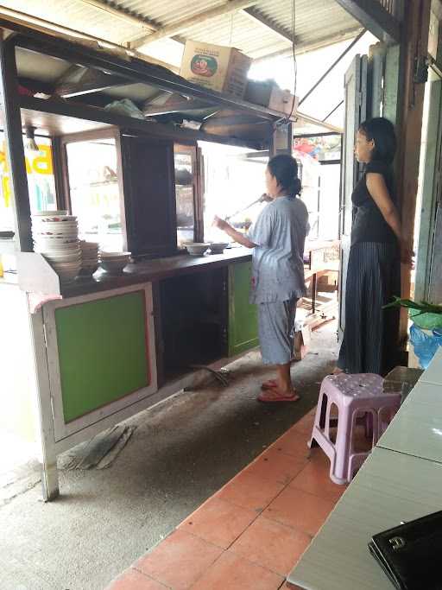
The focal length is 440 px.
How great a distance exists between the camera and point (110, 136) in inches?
115

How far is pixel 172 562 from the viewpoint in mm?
1711

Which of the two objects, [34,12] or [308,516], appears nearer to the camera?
[308,516]

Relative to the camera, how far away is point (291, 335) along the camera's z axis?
125 inches

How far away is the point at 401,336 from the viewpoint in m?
3.60

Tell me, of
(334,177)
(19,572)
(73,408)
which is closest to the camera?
(19,572)

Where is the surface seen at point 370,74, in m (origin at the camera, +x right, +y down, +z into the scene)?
(1.15, -1.70, 3.37)

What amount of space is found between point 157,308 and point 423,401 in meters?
1.84

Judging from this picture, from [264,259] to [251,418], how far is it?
1122mm

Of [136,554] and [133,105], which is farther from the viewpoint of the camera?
[133,105]

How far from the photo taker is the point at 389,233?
287 cm

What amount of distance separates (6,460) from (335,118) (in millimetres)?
6113

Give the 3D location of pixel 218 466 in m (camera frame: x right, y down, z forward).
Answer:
(-0.01, 0.99, 2.51)

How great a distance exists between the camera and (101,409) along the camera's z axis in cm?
240

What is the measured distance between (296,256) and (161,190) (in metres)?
1.12

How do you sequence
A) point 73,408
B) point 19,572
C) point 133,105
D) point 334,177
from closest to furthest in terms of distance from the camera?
point 19,572, point 73,408, point 133,105, point 334,177

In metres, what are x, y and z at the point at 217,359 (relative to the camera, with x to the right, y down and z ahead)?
(-0.02, 0.52, 3.48)

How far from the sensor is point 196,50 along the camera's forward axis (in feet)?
10.1

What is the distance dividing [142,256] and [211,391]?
4.06ft

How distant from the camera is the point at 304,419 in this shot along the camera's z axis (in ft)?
9.11

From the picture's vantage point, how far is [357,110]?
3391 mm

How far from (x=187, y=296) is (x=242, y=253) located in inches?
23.7
